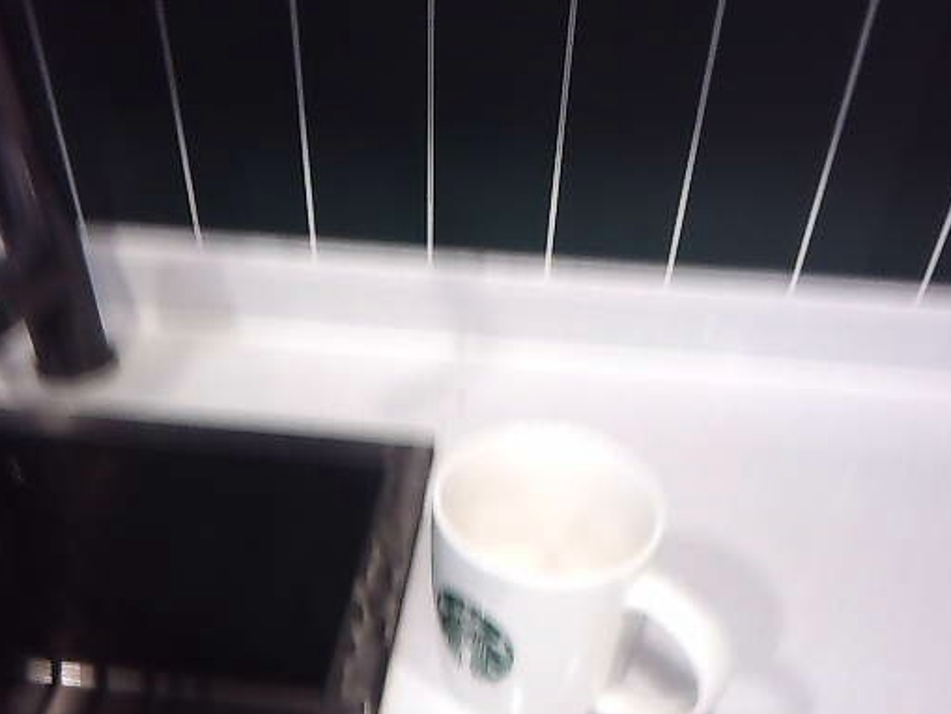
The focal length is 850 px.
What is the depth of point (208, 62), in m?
0.493
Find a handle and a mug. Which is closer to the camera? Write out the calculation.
Handle: at (656, 599), depth ~ 29.6 cm
Mug: at (548, 514), depth ~ 35.6 cm
Comparison: 29.6 < 35.6
Answer: handle
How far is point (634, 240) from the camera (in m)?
0.530
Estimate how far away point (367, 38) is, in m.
0.472
